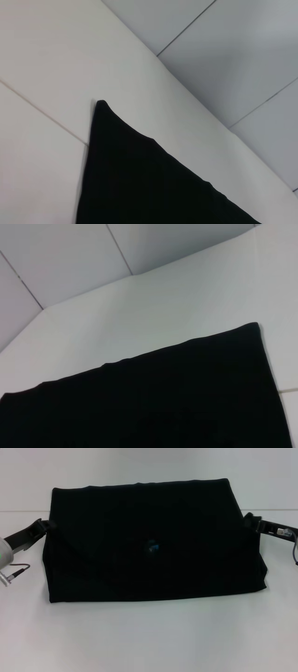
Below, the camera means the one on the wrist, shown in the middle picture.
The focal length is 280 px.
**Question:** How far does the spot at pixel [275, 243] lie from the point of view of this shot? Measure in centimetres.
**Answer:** 63.3 centimetres

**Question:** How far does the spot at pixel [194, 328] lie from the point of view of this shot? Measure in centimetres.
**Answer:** 49.8 centimetres

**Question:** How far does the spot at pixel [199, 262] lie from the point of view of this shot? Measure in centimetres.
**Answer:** 76.1 centimetres

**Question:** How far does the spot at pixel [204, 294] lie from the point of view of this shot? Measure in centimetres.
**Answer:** 58.9 centimetres

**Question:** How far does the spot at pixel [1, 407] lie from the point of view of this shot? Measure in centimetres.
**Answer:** 59.0 centimetres

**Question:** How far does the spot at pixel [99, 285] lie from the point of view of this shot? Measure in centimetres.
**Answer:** 98.9 centimetres

